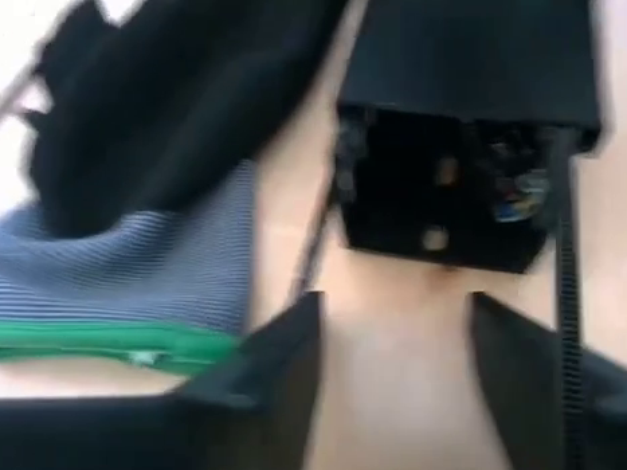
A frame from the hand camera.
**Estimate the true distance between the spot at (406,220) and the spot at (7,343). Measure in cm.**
9.3 cm

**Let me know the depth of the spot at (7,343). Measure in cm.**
10.0 cm

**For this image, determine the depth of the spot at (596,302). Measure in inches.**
3.9 in

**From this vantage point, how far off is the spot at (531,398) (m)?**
0.075 m

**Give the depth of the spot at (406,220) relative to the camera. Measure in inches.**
4.1 in

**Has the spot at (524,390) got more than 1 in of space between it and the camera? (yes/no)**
Yes

